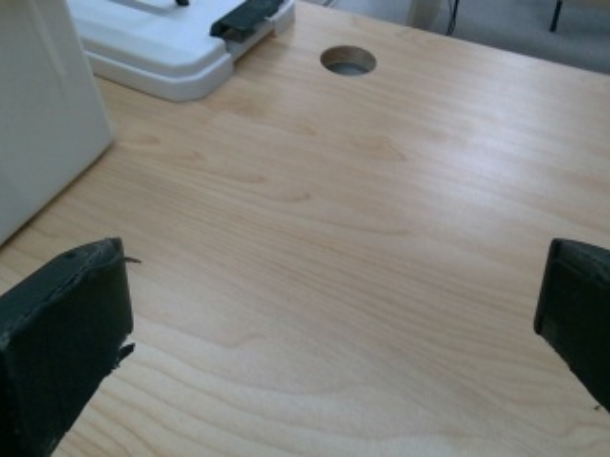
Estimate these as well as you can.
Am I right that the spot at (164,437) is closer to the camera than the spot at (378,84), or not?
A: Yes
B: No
A: Yes
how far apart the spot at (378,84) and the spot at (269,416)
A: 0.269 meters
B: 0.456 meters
A: 0.269 meters
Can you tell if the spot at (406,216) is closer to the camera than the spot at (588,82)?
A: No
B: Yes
B: Yes
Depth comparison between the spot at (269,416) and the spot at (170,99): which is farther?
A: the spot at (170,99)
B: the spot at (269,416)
A: the spot at (170,99)
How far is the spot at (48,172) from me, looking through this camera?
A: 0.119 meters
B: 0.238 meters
B: 0.238 meters
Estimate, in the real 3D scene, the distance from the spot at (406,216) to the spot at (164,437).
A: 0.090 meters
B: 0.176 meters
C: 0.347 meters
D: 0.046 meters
B: 0.176 meters
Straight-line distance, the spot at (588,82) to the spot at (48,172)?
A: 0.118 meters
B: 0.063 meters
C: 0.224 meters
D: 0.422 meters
D: 0.422 meters
